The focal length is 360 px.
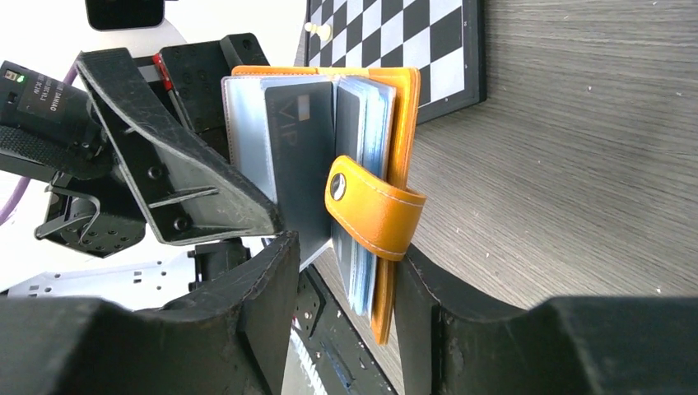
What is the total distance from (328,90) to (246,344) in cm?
10.4

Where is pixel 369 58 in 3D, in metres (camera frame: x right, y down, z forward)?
(0.021, -0.155, 0.390)

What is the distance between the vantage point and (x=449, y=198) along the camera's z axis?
1.007 feet

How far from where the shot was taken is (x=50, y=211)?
0.291 metres

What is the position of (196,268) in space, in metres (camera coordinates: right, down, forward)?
(-0.200, 0.091, 0.458)

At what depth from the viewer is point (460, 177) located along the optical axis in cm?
30.0

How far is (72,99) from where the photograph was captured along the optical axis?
0.230 metres

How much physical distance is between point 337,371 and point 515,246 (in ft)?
0.941

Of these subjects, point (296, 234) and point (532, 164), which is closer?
point (296, 234)

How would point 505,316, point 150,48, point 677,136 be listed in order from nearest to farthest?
point 505,316
point 677,136
point 150,48

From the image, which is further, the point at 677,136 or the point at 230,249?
the point at 230,249

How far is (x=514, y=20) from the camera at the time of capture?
26.6 cm

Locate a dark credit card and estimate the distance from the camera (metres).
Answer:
[300,164], 0.149 metres

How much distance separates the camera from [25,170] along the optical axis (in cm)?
23.9

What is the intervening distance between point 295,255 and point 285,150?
0.140 ft

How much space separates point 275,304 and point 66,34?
0.658 meters

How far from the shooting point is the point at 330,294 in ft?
1.521

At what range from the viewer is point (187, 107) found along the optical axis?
0.200 metres
